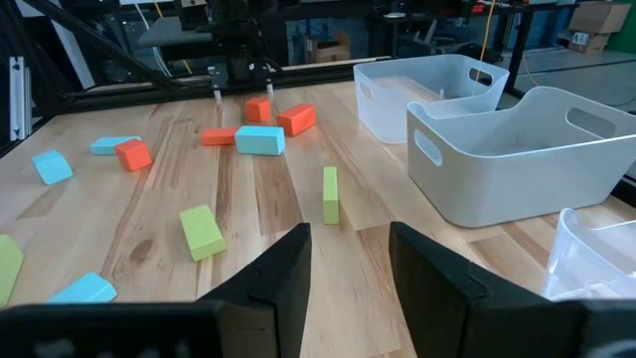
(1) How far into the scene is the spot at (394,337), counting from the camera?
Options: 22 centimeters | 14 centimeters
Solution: 22 centimeters
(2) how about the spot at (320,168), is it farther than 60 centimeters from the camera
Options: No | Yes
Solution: No
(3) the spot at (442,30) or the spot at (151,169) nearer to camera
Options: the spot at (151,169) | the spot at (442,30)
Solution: the spot at (151,169)
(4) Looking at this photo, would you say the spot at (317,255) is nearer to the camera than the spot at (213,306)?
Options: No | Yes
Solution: No
